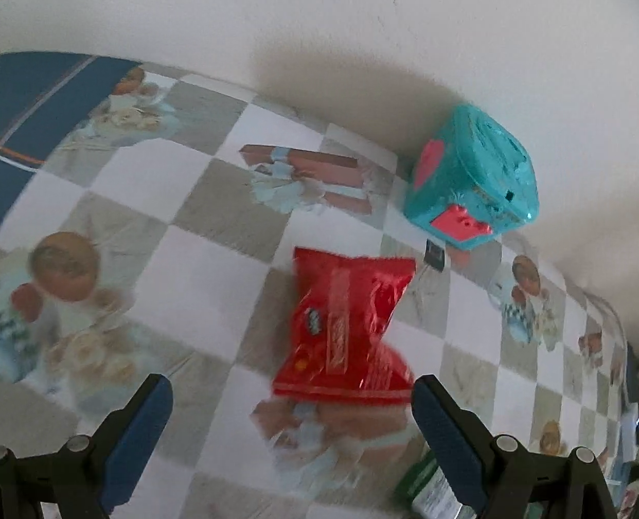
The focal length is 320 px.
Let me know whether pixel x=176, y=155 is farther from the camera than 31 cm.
no
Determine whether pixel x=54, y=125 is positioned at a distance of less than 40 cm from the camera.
yes
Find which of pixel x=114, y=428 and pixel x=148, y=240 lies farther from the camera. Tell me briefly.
Pixel x=148, y=240 is further away.
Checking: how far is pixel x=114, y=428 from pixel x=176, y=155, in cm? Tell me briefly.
Around 18.1 cm, point to point.
